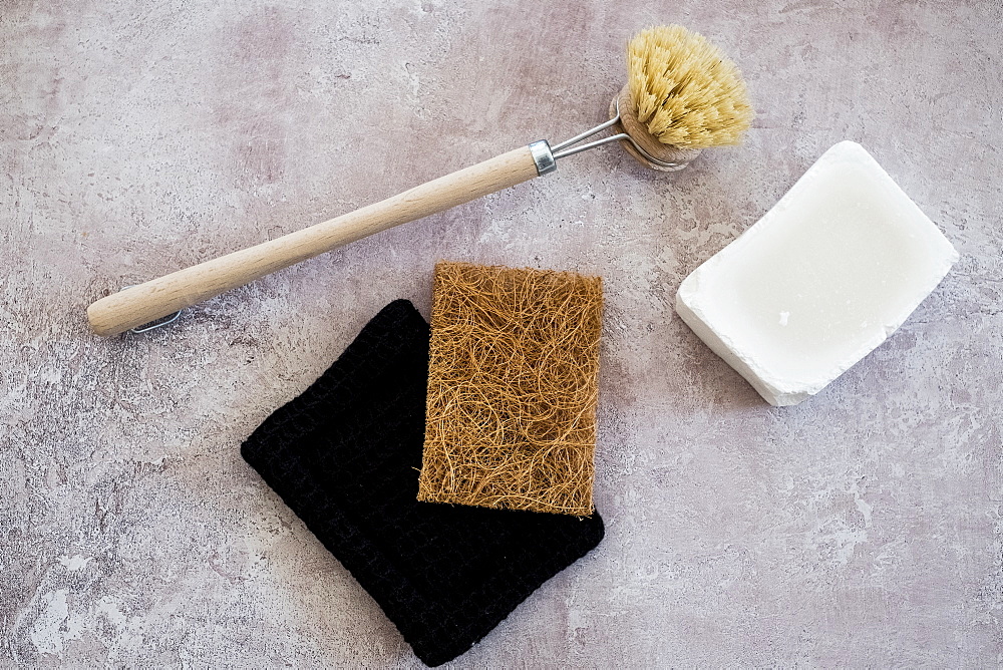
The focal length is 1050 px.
depth at the scrubbing sponge at <513, 388> (inches) = 15.1
Distance (the brush head at <683, 91>, the scrubbing sponge at <513, 388>) (inches) = 4.9
depth reading for the brush head at <683, 91> (inches) = 14.9
the dish brush range from camera (inches) = 15.4
the cream colored soap depth from viewpoint (inches) = 15.3
depth reading for pixel <886, 256> (inches) = 15.3
